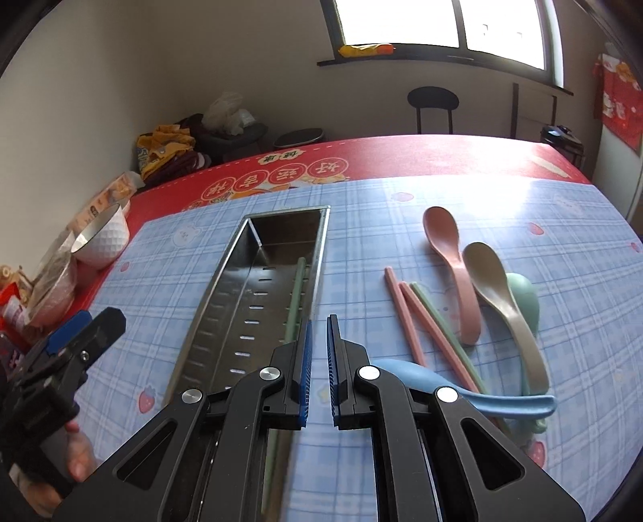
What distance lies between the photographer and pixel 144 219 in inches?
17.91

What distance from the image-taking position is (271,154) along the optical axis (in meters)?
0.516

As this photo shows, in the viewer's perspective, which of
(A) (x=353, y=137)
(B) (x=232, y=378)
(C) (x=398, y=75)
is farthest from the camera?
(A) (x=353, y=137)

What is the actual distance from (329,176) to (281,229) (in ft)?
0.530

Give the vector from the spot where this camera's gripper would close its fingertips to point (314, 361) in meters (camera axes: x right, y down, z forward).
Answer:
(-0.003, 0.035, 0.048)

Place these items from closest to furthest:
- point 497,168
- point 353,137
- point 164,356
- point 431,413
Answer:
point 431,413 < point 164,356 < point 497,168 < point 353,137

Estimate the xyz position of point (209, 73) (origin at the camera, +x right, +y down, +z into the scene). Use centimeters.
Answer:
(-53.5, -96.5, 87.1)

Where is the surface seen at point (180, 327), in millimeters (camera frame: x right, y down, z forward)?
(-142, 63, 224)

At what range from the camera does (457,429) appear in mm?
50

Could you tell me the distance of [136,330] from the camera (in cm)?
23.2

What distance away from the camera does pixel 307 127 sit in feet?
3.582

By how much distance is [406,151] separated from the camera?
399 millimetres

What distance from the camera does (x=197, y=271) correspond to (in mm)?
280

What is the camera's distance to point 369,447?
0.124 metres

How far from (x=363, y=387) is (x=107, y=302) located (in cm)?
39.8

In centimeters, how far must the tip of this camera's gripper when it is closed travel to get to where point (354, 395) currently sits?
5.8

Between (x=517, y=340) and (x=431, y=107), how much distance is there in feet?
3.800

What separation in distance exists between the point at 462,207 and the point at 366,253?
0.145m

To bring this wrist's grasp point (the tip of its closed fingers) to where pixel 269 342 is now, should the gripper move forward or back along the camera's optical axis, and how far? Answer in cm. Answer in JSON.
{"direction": "forward", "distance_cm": 6.6}

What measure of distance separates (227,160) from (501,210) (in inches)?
41.66

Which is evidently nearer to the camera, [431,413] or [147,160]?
[431,413]

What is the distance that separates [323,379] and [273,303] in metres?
0.087

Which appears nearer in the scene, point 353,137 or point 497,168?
point 497,168

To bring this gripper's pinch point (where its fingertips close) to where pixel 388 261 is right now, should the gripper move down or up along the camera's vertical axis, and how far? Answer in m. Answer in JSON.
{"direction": "up", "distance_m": 0.041}

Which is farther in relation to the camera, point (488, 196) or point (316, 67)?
point (316, 67)

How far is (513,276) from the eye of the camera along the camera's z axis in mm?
168

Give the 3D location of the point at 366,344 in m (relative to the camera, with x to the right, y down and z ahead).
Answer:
(0.037, 0.059, 0.178)
